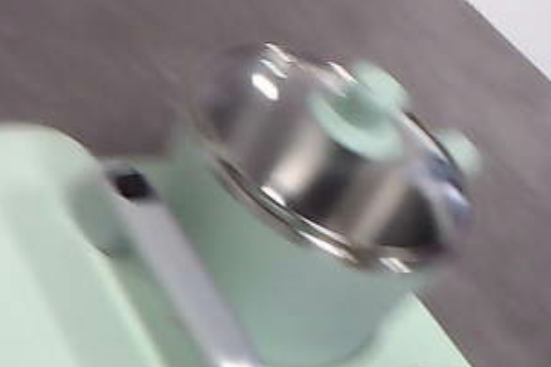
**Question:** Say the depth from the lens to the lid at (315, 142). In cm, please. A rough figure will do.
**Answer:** 42

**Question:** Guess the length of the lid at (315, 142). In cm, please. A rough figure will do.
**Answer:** 15

